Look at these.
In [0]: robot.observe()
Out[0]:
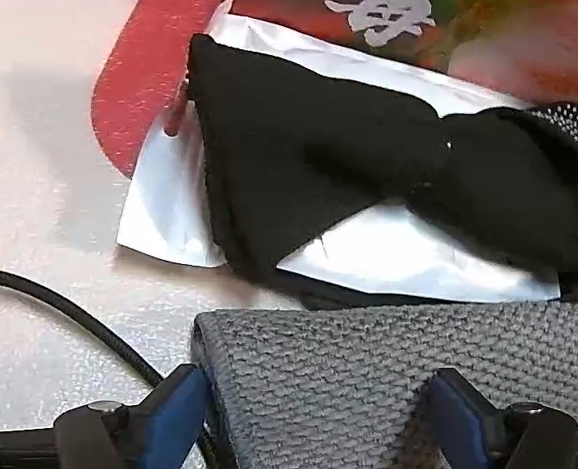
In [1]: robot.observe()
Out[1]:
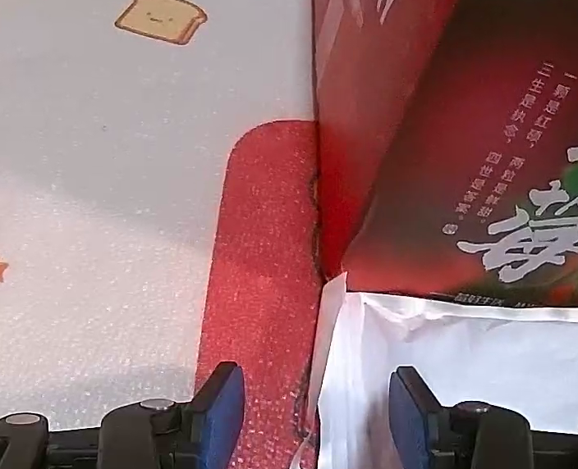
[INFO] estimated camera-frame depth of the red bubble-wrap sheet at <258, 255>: 20.6cm
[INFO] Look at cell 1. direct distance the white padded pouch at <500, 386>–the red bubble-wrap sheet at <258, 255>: 8.9cm
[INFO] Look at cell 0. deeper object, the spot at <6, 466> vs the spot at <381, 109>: The spot at <381, 109>
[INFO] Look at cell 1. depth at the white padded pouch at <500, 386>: 17.0cm
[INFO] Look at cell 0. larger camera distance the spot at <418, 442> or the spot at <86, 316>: The spot at <86, 316>
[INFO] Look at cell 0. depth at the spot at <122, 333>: 17.5cm
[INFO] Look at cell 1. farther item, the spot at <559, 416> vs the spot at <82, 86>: The spot at <82, 86>
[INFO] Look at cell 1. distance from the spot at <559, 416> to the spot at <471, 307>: 5.0cm
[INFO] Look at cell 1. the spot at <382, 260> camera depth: 18.7cm
